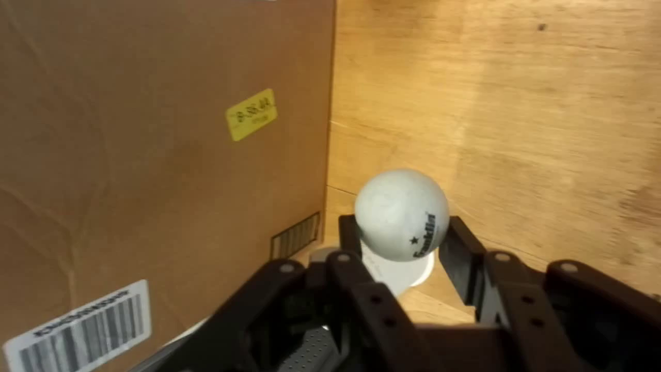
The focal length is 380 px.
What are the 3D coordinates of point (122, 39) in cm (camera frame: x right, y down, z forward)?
(-10.9, -7.7, 19.7)

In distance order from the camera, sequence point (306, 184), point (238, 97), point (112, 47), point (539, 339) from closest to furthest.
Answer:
point (539, 339) < point (112, 47) < point (238, 97) < point (306, 184)

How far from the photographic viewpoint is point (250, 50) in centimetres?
26.9

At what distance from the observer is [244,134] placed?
28.6cm

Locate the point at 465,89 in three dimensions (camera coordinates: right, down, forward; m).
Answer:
(0.104, -0.077, 0.295)

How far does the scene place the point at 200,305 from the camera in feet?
0.99

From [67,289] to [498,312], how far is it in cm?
22.4

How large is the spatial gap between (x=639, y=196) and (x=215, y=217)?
0.29 metres

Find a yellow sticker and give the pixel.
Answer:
(252, 114)

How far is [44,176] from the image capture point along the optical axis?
0.19 metres

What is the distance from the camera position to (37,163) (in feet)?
0.60

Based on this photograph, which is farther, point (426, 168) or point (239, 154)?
point (426, 168)

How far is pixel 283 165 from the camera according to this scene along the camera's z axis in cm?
33.7

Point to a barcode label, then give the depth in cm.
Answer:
(78, 331), 22.6 cm

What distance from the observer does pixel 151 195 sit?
0.775ft

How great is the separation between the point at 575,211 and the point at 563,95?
83 mm

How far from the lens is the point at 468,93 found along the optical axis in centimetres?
29.5

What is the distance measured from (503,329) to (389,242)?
7.0cm

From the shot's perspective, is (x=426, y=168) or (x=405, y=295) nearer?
(x=426, y=168)
